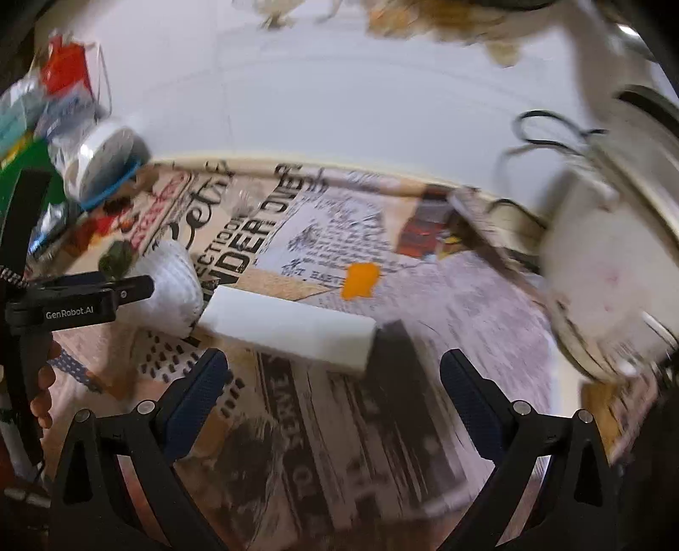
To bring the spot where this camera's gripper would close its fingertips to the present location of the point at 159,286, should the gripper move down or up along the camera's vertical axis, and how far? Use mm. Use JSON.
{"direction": "up", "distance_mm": 31}

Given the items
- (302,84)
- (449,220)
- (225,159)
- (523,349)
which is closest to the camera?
(523,349)

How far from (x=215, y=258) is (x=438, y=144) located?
319mm

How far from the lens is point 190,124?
350mm

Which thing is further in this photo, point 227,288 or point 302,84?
point 302,84

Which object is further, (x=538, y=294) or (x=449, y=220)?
(x=449, y=220)

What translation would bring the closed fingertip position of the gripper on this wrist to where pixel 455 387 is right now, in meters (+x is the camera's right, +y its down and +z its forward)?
(0.049, 0.007, -0.038)

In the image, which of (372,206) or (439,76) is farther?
(372,206)

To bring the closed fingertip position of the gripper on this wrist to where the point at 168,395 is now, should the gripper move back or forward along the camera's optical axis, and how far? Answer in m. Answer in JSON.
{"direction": "back", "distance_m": 0.059}

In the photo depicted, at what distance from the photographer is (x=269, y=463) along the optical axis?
161 millimetres

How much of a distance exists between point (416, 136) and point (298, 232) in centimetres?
20.1

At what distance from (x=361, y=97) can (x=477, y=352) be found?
1.065 feet

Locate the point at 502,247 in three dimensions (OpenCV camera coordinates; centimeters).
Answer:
(19.5, -3.7, 24.8)

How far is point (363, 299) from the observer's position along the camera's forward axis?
0.842 ft

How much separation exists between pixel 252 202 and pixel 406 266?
235 mm

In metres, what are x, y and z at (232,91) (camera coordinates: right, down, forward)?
(-0.147, -0.283, 0.295)

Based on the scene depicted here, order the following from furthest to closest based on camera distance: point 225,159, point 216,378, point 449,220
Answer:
point 225,159, point 449,220, point 216,378

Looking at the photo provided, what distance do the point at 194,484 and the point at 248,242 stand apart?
27.0cm

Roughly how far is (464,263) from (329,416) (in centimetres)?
23.2

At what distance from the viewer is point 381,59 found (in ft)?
0.739

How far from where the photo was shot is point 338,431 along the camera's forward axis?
0.588 ft

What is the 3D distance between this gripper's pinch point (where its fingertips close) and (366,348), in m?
0.084

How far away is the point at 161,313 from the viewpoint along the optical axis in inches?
7.86

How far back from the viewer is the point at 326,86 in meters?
0.270

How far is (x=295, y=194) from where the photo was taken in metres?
0.369

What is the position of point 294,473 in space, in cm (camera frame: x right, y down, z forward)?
(-2.7, 14.7, 15.7)

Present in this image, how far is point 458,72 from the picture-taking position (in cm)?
20.7
